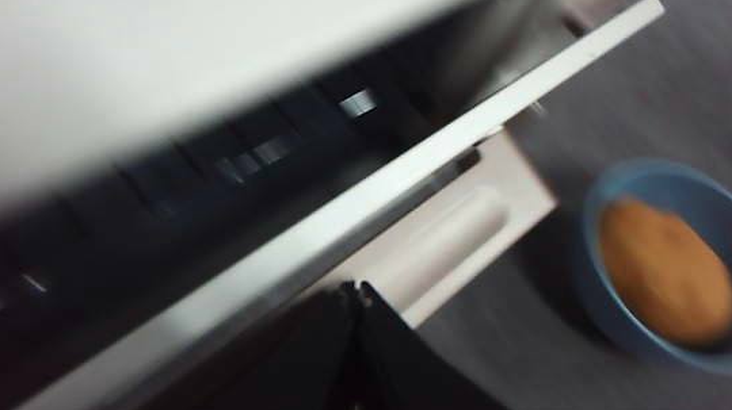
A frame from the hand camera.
Given the gripper's current pointing direction, how far ahead of the fingertips is the potato in centimeters? Roughly is fine. Use a full sentence.
Answer: In the pointing direction, the distance still to close between the jaws and the potato is 19 cm.
How far ahead, along the approach direction, is the blue bowl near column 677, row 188 from the gripper fingers in centimeters? Roughly is fine. Use a full sentence.
Answer: The along-axis distance from the fingertips to the blue bowl works out to 24 cm.
how far sideways is the potato from the tool tip
Give it in centimeters. Roughly is fine. Use a full sentence.
Answer: The lateral offset of the potato from the gripper fingertips is 17 cm right.
